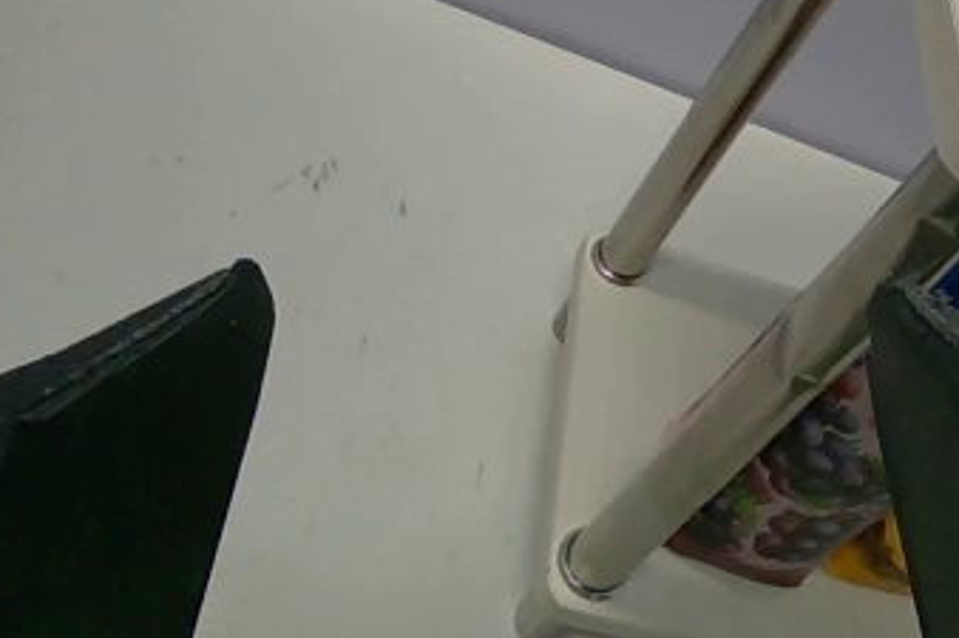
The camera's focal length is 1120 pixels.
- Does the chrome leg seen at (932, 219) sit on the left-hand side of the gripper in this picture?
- no
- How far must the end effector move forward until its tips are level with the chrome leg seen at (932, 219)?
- roughly 89 millimetres
